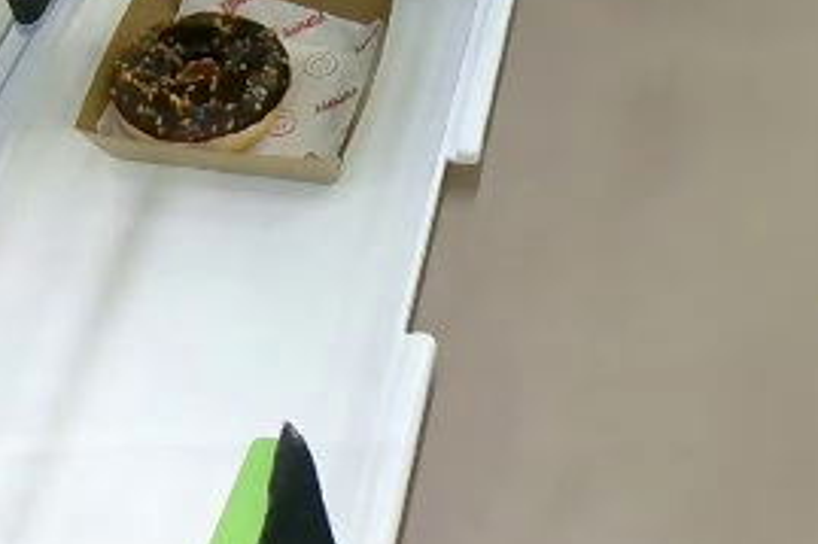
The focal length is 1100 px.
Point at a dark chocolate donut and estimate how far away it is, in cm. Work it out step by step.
Position in the image: (202, 77)
Edge pixels: (114, 77), (290, 77)
Span in pixels = 290 - 114 = 176 px
Real span ≈ 9.2 cm
Distance from the camera = focal length · real span / span in pixels = 1100 · 9.2 / 176 = 57.5 cm
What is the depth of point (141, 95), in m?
0.536
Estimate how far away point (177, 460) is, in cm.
44.3
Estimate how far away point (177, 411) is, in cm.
45.7
